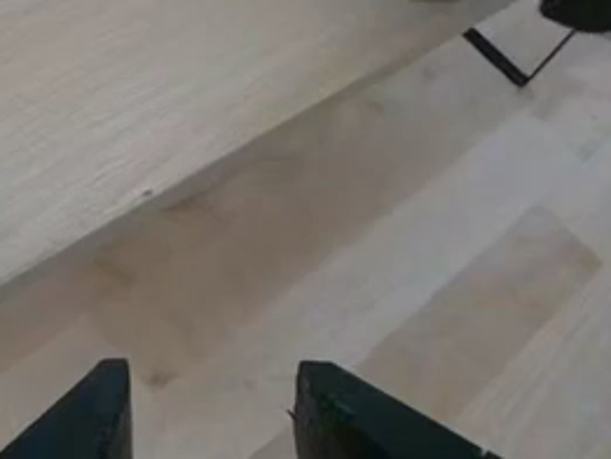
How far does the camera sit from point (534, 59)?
52.8 centimeters
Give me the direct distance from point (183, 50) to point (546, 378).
26.5 centimeters
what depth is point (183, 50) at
23.4 centimeters
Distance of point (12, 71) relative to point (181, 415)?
17.7 centimeters
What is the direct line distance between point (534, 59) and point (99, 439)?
49.7 centimeters
